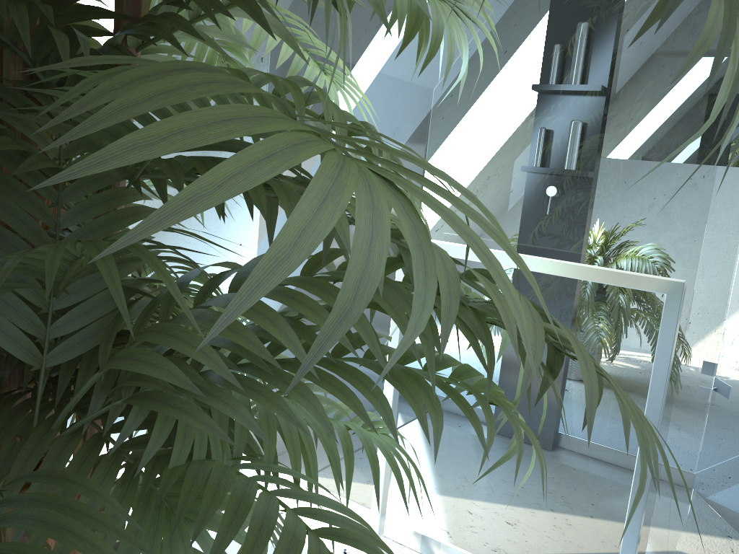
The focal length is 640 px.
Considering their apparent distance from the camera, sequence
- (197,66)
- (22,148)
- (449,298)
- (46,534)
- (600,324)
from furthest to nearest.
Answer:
(600,324)
(22,148)
(449,298)
(46,534)
(197,66)

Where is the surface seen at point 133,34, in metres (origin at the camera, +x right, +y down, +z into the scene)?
(-0.18, -0.18, 0.48)

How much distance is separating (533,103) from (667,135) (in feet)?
0.98

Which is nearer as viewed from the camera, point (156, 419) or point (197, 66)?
point (197, 66)

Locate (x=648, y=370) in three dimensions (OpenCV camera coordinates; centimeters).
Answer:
(60, 20, 137)

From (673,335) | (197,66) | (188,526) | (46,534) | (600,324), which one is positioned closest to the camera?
(197,66)

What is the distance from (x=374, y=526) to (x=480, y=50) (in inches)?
52.1

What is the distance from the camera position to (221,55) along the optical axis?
814 millimetres

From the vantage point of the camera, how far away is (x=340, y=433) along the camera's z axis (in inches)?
21.2

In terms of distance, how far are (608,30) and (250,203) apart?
46.0 inches

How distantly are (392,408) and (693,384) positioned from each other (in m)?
1.26

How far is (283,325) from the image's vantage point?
40 centimetres

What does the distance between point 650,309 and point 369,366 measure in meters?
1.09

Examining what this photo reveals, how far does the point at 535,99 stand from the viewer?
4.78 ft

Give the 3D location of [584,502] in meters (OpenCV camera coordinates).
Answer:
(0.50, 0.52, 1.48)

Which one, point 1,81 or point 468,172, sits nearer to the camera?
point 1,81

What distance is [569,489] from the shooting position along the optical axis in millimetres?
1493

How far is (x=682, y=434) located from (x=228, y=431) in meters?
2.21

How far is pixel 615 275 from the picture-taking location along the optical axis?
49.9 inches

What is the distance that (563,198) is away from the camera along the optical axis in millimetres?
1441

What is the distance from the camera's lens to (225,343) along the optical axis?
0.43m

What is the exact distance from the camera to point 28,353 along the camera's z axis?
43 centimetres

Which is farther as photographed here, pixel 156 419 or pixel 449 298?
pixel 156 419
